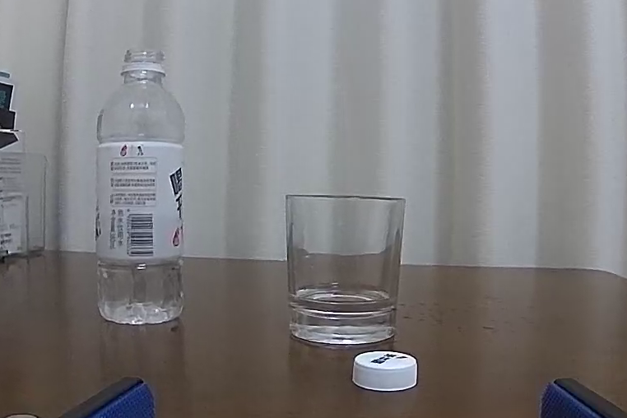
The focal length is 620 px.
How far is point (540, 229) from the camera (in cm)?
76.9
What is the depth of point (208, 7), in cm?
76.8
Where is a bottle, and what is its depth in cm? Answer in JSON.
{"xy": [140, 196], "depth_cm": 36.4}
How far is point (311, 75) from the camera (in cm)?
77.3
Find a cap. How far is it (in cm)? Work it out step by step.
Position in the image: (387, 370)
Endpoints: (351, 371), (418, 371)
Apparent size = 418 - 351 = 67 px
Real size: about 3.0 cm
Distance = focal length * real size / apparent size = 620 * 3.0 / 67 = 27.8 cm
